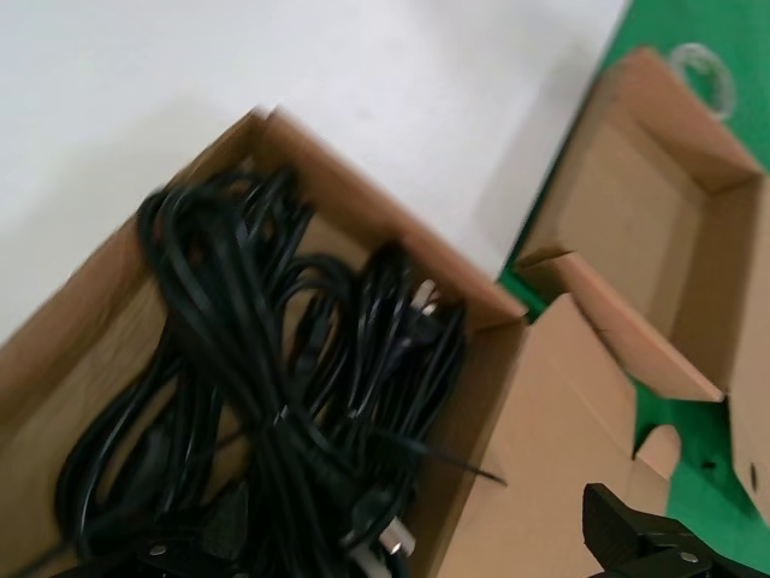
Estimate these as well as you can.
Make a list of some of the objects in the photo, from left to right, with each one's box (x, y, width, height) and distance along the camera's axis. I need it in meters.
- brown cardboard box: [0, 112, 665, 465]; 0.218 m
- black power cable: [54, 169, 448, 409]; 0.247 m
- brown cardboard box: [439, 295, 241, 283]; 0.299 m
- brown cardboard box: [517, 49, 253, 471]; 0.436 m
- clear tape roll: [669, 43, 69, 79]; 0.516 m

